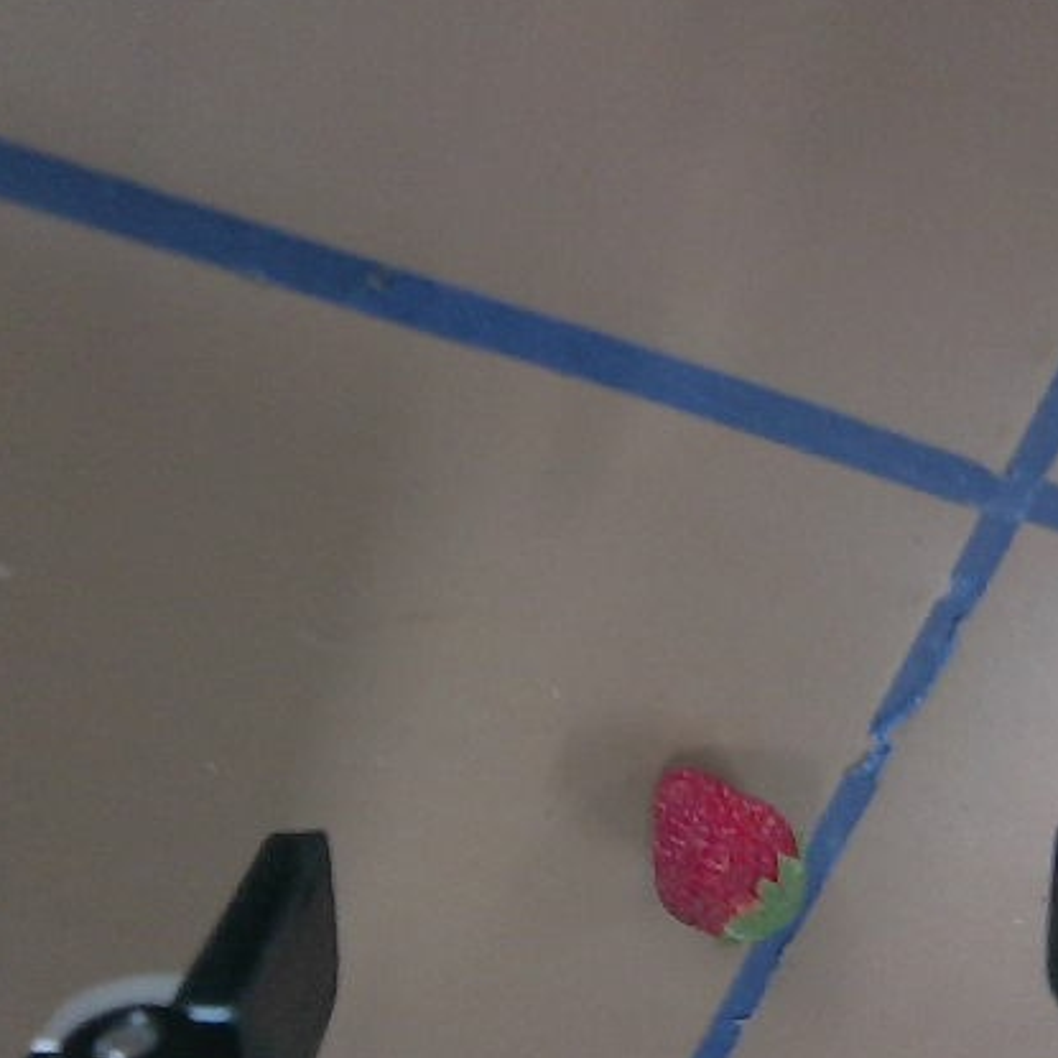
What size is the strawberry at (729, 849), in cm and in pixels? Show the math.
Physical size ≈ 3.2 cm
Edge pixels: (729, 786), (729, 939)
Size in the image = 939 − 786 = 153 px
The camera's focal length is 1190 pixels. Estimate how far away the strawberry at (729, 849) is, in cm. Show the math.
Depth = focal length × physical size / size in the image = 1190 × 3.2 / 153 = 24.9 cm
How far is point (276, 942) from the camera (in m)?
0.120
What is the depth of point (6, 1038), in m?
0.259
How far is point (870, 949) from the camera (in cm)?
29.7
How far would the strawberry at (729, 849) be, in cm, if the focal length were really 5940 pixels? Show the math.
Depth = focal length × physical size / size in the image = 5940 × 3.2 / 153 = 124.2 cm
